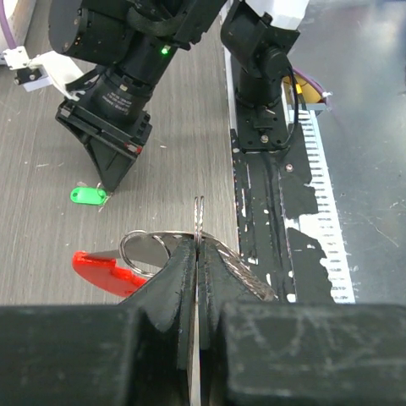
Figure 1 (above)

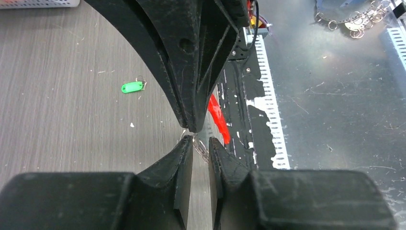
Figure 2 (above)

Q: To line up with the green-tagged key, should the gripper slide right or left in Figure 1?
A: left
